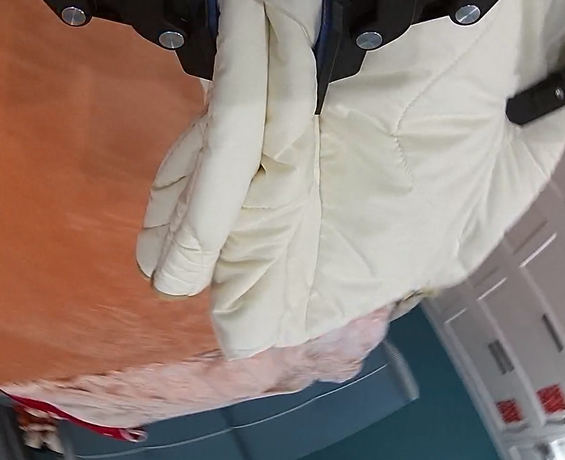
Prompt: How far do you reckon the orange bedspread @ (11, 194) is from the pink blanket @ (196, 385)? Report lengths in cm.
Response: A string stretched from the orange bedspread @ (11, 194) to the pink blanket @ (196, 385) would measure 108.1 cm.

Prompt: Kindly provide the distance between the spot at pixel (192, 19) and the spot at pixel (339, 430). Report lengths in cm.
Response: The real-world distance between the spot at pixel (192, 19) and the spot at pixel (339, 430) is approximately 184.4 cm.

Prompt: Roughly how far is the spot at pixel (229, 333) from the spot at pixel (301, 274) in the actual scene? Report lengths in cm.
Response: A string stretched from the spot at pixel (229, 333) to the spot at pixel (301, 274) would measure 4.8 cm.

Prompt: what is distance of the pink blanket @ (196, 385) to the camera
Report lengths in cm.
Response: The pink blanket @ (196, 385) lies at roughly 114.5 cm from the camera.

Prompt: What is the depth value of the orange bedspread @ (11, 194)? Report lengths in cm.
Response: In camera coordinates, the orange bedspread @ (11, 194) has a depth of 27.7 cm.

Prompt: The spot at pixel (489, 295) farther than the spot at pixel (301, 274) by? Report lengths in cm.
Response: Seen from the camera, the spot at pixel (489, 295) lies further off than the spot at pixel (301, 274) by about 131.6 cm.

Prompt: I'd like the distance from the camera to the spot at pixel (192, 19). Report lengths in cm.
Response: The estimated depth of the spot at pixel (192, 19) from the camera is 6.9 cm.

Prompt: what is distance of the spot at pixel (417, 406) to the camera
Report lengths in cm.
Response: The range from the camera to the spot at pixel (417, 406) is 163.9 cm.

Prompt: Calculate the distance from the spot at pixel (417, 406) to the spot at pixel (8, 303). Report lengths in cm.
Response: The direct distance between the spot at pixel (417, 406) and the spot at pixel (8, 303) works out to 199.0 cm.

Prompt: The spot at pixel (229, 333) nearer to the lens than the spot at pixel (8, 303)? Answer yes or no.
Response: Yes

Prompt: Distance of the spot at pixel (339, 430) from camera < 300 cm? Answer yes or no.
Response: Yes

